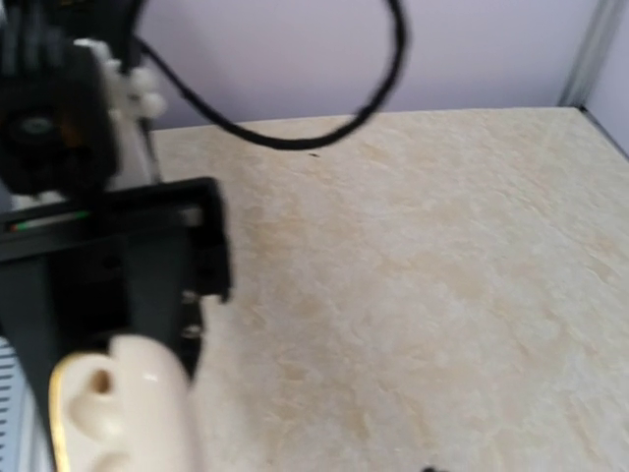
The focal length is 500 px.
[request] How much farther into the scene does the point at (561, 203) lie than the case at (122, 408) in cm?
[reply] Around 49.0 centimeters.
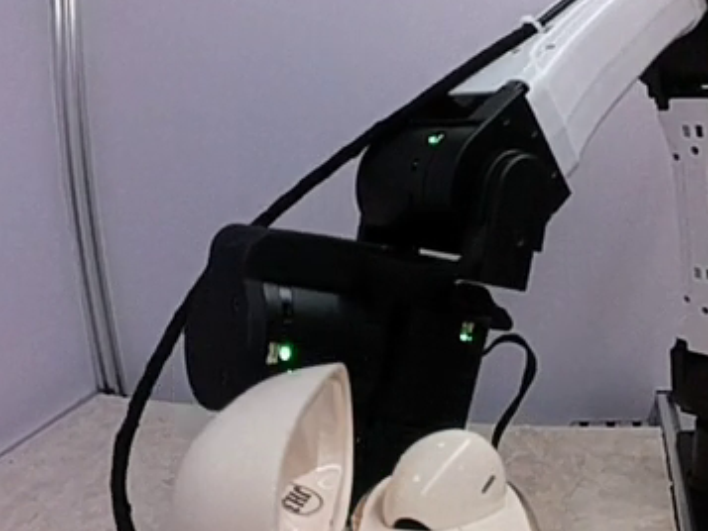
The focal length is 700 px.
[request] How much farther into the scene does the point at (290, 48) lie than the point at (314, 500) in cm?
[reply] Around 70.3 centimeters.
